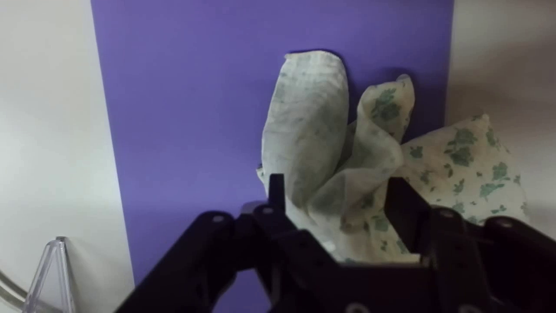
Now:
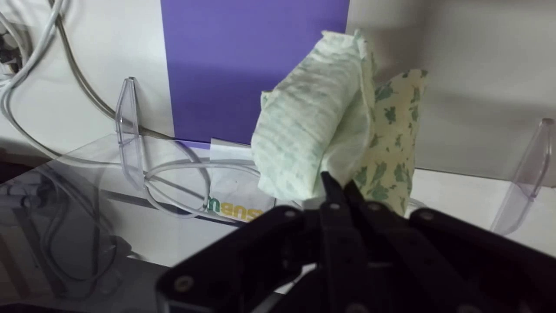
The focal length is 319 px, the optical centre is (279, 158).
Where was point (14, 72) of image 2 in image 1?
out of view
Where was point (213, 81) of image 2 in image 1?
hidden
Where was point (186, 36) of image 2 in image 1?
[157, 161]
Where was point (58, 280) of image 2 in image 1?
out of view
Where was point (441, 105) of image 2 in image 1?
out of view
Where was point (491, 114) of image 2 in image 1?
out of view
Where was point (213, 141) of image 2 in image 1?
out of view
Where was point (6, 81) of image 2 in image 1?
out of view
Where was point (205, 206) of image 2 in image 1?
out of view
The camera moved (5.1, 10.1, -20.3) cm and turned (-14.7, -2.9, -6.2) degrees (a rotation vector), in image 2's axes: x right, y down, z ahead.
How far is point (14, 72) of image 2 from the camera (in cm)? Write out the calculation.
Match in image 1: out of view, so can't triangulate
Depth by eye ≈ 51.7 cm
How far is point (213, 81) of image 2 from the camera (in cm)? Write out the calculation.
Match in image 1: hidden, so can't triangulate
Depth by eye ≈ 48.4 cm
